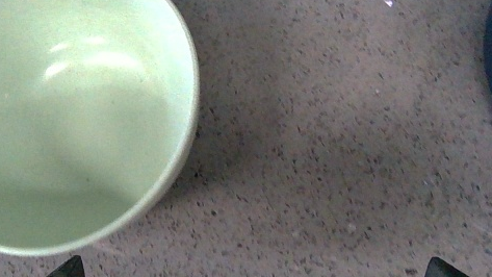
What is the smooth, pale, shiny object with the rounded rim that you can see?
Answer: It looks like a light green bowl or dish.
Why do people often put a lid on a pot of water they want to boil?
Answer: The lid keeps heat in, so the water boils sooner.
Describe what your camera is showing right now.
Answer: A pale green, glossy round dish sits on a speckled brownish-grey surface, with dark objects just visible at the edges of the view.
How long is a straight line from the fingertips to the green bowl near (55, 101), in cm?
Answer: 17.9
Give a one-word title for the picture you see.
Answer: Dish
